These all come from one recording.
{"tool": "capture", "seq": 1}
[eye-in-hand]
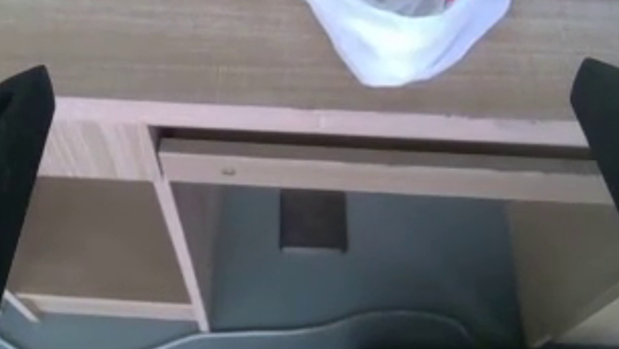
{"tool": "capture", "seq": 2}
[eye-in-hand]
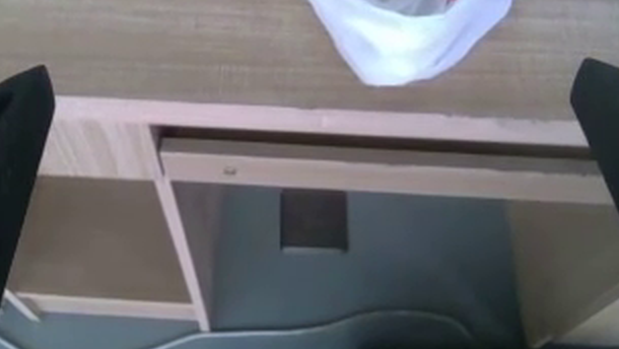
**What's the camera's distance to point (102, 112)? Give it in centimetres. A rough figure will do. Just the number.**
45

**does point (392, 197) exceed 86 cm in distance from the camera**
yes

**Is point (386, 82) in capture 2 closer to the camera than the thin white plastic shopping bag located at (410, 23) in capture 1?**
no

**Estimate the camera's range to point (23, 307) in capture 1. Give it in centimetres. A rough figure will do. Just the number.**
102

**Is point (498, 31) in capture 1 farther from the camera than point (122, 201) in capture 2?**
no

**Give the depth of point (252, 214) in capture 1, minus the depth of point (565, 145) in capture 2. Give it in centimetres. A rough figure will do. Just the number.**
68

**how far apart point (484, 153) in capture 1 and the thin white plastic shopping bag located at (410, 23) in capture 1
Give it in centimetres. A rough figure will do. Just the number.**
20

